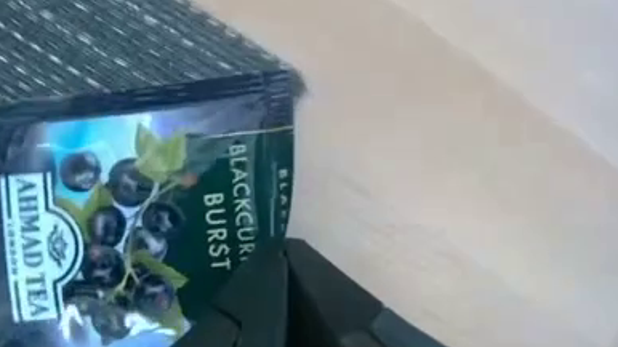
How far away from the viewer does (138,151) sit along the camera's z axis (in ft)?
0.38

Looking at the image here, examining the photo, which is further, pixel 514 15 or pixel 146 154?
pixel 514 15

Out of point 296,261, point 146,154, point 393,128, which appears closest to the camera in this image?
point 296,261

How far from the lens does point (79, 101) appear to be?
115 mm

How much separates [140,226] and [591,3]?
138mm

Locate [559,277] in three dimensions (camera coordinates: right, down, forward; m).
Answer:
(0.066, 0.028, 0.148)

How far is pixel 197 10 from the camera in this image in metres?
0.13

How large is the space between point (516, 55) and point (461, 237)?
0.05 m

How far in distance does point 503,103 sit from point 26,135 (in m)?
0.12

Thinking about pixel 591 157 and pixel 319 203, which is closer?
pixel 319 203

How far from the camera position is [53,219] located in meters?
0.11

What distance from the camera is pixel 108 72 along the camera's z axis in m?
0.12

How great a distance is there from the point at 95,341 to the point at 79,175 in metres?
0.04

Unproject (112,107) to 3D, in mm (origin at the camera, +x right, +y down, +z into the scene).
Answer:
(-45, -15, 116)

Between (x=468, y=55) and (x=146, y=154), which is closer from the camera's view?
(x=146, y=154)

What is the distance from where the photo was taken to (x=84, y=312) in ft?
0.36

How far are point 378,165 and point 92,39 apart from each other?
0.08 m

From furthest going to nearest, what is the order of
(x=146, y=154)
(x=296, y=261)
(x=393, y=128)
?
(x=393, y=128) → (x=146, y=154) → (x=296, y=261)

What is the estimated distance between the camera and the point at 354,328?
7.0 cm

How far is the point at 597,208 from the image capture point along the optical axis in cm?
15.2

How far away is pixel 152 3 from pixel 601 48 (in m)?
0.12

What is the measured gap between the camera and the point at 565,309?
0.483 feet

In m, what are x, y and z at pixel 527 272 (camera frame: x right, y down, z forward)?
(0.057, 0.026, 0.145)
